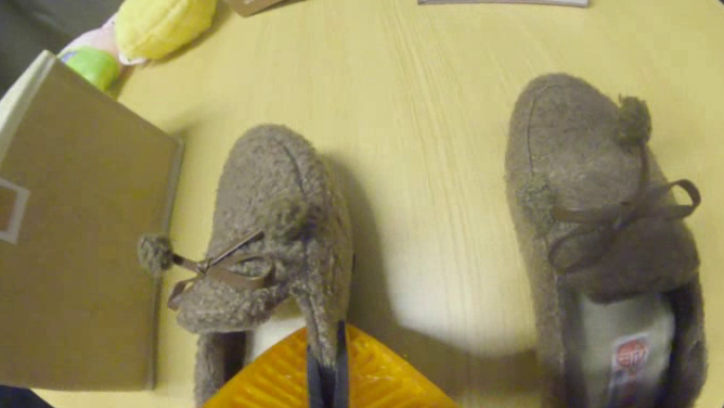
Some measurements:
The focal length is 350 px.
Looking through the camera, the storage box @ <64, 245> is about 18.6 cm away.
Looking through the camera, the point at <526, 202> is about 15.1 cm away.
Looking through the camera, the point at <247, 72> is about 34.1 cm away.
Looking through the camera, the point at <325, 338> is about 12.3 cm away.
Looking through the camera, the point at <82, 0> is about 55.3 cm away.
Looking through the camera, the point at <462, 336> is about 18.6 cm away.
